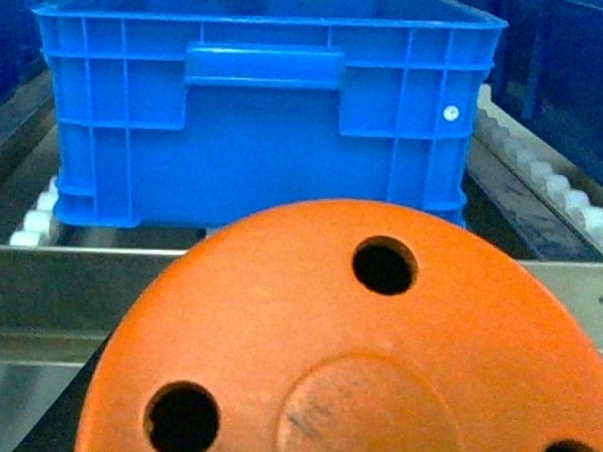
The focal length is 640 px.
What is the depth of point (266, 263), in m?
0.081
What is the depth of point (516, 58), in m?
0.766
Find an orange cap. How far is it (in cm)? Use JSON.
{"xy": [344, 370], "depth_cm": 7.2}
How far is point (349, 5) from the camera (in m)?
0.812
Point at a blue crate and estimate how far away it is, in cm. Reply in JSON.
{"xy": [228, 91], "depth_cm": 43.6}
